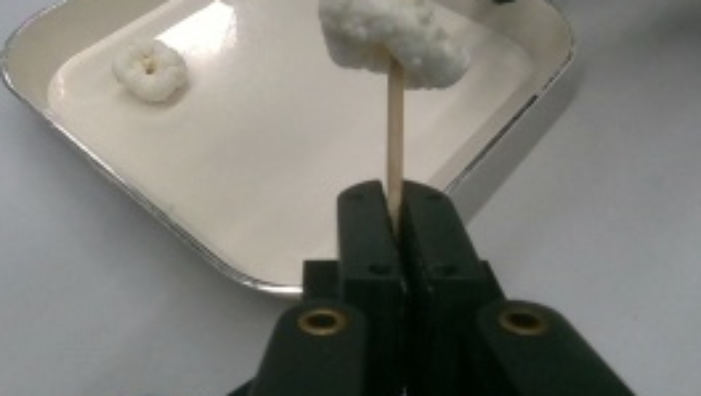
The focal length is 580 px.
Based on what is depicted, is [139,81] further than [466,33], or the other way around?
[466,33]

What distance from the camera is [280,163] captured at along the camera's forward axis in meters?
0.179

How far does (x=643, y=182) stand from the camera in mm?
182

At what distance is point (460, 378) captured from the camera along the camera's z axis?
2.86 inches

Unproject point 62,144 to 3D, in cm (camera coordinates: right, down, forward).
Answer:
(-9.4, -1.7, 18.3)

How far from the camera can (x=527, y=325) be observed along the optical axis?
0.068 meters

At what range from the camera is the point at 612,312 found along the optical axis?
15.5cm

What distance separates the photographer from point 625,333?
151 mm

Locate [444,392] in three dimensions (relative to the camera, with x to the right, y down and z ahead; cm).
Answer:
(1.2, 2.5, 7.3)

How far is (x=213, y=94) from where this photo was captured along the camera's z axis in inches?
7.70

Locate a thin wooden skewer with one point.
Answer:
(394,128)

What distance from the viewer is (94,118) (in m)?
0.187

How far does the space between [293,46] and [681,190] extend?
13.8cm

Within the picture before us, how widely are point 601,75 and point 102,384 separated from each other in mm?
191

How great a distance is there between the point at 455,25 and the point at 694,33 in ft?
0.308

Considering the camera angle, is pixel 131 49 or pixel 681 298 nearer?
pixel 681 298

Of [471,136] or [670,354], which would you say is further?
[471,136]
